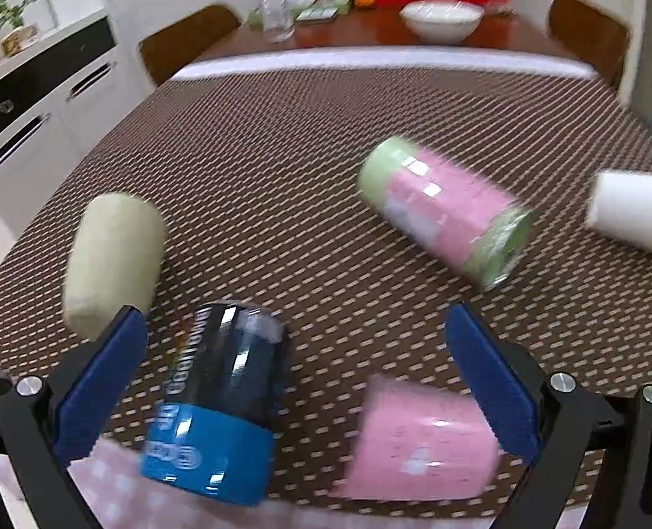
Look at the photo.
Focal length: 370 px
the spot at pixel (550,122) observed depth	40.1 cm
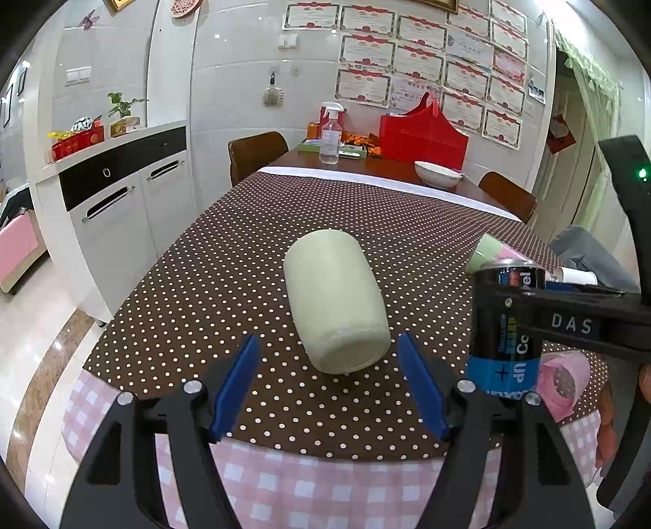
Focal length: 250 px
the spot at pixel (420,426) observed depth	15.9 cm
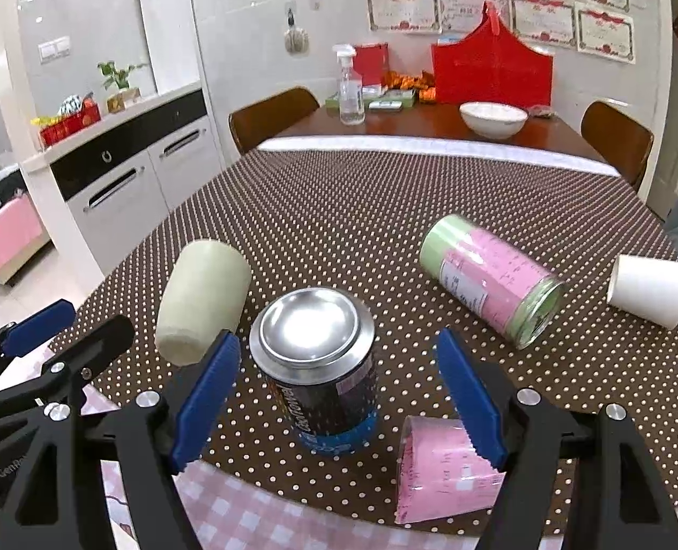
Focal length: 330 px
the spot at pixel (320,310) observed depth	16.8 cm
